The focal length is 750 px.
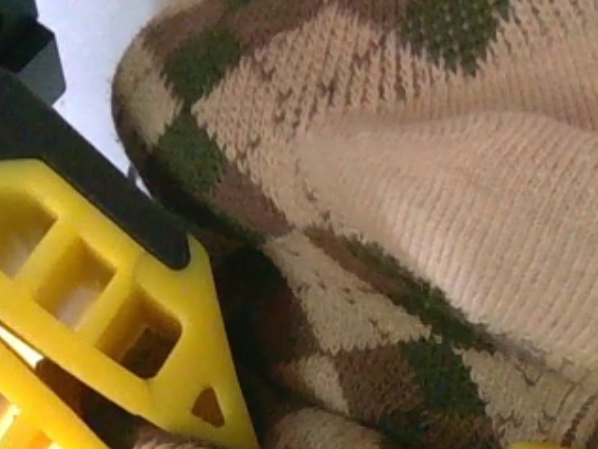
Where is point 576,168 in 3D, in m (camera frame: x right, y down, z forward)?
(0.028, -0.006, 0.074)

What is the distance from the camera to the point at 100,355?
0.103 meters

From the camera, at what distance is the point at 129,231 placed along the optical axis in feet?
0.354

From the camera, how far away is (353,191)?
9.0cm

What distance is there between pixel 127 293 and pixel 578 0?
0.070 m

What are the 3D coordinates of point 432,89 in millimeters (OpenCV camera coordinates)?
(17, -17, 91)

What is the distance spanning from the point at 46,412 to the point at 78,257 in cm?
2.1

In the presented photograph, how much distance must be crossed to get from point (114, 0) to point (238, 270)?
0.264ft

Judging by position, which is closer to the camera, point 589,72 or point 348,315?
point 589,72

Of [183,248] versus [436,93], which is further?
[183,248]

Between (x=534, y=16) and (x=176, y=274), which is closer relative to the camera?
(x=534, y=16)

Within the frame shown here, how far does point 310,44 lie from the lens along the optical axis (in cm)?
10.3

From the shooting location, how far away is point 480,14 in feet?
0.295

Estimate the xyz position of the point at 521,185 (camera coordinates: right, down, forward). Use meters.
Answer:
(0.023, -0.004, 0.076)

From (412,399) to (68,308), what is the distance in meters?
0.051

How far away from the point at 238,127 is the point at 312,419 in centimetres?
4.5

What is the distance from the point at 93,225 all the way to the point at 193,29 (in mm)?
34

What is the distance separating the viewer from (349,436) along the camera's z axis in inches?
4.11

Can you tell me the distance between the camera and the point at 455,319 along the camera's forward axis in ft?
0.314

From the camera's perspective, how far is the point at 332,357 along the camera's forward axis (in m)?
0.113

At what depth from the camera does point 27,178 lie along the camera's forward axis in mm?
102
